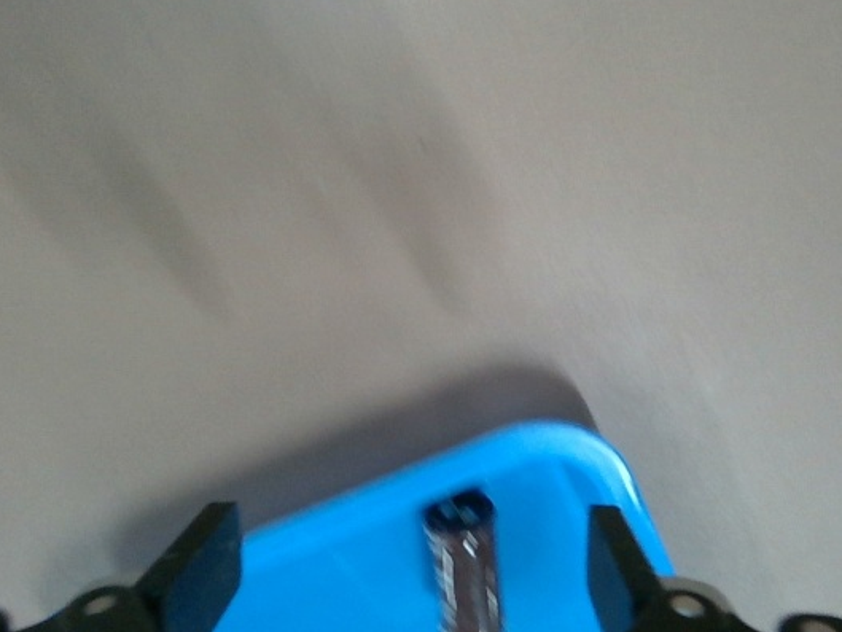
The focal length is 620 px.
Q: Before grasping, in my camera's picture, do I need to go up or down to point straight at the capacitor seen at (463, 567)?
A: down
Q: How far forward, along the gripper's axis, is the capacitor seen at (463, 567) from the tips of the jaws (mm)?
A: 76
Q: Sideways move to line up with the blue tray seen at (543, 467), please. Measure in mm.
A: right: 49
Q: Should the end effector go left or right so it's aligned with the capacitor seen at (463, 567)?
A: right
